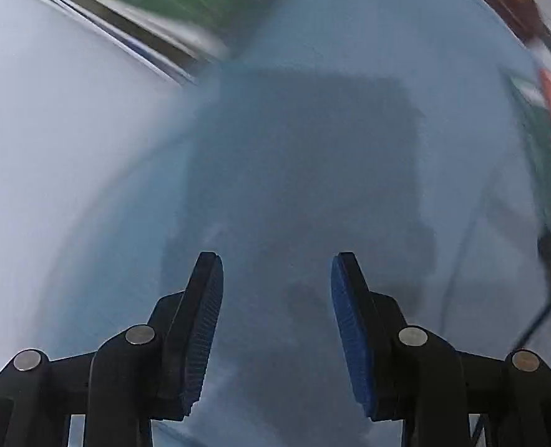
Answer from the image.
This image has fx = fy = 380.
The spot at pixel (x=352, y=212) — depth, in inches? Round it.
8 inches
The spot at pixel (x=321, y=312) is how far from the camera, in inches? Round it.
7 inches
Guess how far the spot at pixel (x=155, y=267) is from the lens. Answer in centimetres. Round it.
17 centimetres
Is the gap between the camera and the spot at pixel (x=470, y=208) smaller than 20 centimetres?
no
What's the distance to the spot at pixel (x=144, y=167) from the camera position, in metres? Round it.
0.17 metres
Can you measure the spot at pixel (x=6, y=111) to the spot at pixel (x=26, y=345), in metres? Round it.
0.12 metres
